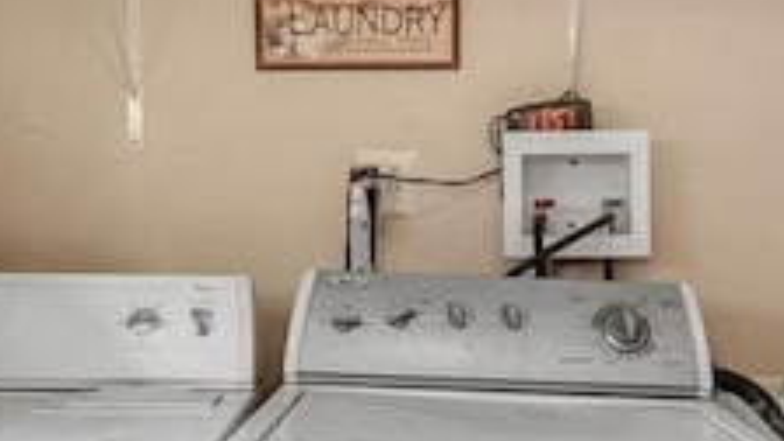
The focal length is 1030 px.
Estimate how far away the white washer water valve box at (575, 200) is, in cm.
188.2
